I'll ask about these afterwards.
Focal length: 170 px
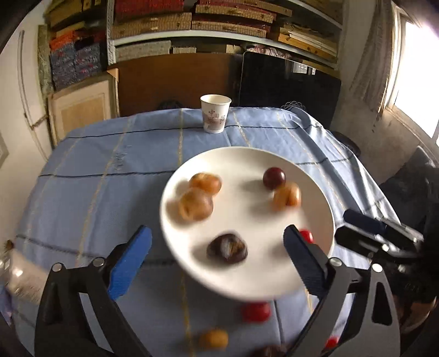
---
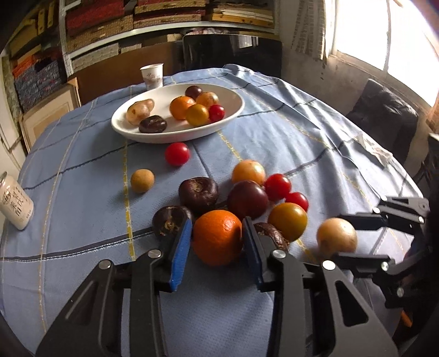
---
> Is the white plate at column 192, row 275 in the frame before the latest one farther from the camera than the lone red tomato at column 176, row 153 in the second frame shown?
No.
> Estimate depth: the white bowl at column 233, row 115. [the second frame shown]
243 mm.
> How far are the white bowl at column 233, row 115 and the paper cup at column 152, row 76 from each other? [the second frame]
361 mm.
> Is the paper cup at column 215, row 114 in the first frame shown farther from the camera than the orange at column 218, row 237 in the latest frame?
Yes.
